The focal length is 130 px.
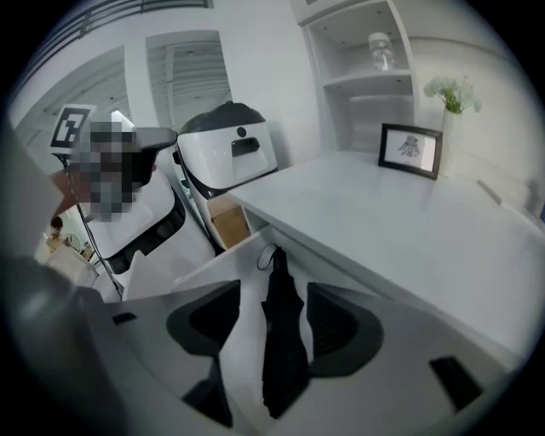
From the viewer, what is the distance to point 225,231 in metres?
0.408

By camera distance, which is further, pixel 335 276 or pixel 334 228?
pixel 335 276

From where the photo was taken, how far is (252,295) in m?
0.271

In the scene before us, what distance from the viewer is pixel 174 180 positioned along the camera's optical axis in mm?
829

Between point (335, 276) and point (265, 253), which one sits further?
point (265, 253)

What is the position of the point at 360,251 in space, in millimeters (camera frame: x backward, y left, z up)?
(-91, -71, -27)

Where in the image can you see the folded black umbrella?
(282, 341)

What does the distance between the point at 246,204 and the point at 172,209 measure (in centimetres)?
56.8

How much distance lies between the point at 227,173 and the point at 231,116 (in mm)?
287

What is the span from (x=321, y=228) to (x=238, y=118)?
69.2cm

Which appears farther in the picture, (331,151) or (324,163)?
(331,151)

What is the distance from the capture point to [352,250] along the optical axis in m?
0.094

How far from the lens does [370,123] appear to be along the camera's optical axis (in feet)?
1.285

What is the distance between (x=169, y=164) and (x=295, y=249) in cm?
111.8

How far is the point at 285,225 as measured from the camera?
0.142m

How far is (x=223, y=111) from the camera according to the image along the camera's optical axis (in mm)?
485

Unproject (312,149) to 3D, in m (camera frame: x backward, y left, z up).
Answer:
(-0.700, -0.233, 0.419)

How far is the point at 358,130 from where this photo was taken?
44.8cm
